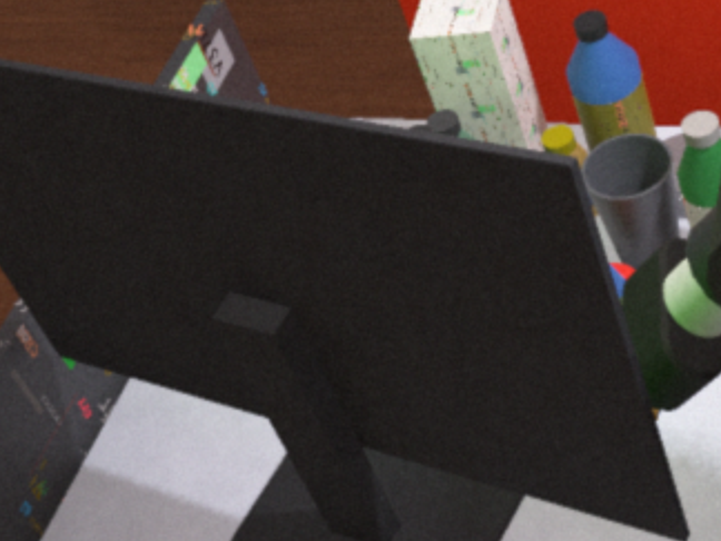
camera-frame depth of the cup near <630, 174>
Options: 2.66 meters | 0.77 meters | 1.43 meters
1.43 meters
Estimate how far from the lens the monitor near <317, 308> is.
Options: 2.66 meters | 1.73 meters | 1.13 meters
1.13 meters
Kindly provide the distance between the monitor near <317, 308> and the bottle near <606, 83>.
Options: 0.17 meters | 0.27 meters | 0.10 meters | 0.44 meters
0.44 meters
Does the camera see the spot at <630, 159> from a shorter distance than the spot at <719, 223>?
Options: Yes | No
No
